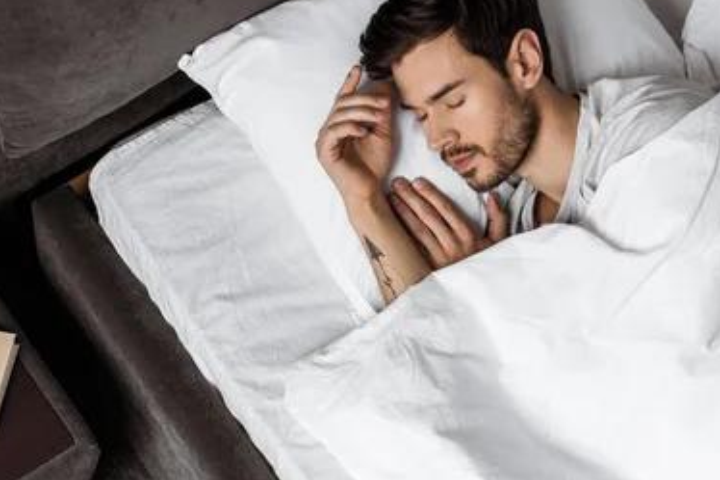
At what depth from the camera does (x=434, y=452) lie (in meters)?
1.19

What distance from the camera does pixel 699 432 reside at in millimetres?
1197

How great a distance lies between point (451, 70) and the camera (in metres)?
1.38

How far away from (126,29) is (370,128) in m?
0.31

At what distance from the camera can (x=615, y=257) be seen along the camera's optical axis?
1254 millimetres

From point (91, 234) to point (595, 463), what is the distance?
704 mm

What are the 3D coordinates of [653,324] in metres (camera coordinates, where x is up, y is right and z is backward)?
(-0.09, 0.31, -1.23)

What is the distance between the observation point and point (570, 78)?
4.93ft

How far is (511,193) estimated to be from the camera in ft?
4.86

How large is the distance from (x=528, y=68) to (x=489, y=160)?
0.40ft

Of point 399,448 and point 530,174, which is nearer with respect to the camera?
point 399,448

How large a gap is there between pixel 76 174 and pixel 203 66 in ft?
0.97

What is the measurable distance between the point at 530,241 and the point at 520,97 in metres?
0.22

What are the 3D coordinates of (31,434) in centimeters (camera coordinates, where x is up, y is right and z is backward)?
(-23, -39, -135)

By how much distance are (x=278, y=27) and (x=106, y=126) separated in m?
0.28

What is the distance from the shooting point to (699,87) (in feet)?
4.73

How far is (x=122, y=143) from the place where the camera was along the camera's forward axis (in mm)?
1491

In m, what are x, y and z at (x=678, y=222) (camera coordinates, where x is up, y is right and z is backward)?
(0.02, 0.34, -1.24)

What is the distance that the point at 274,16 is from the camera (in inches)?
54.6

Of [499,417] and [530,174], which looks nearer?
[499,417]
